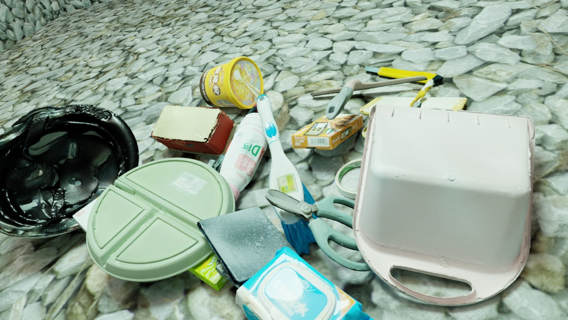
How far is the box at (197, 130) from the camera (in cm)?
85.2
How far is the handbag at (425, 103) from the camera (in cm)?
72.2
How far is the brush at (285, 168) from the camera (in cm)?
66.3
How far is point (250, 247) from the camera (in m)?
0.54
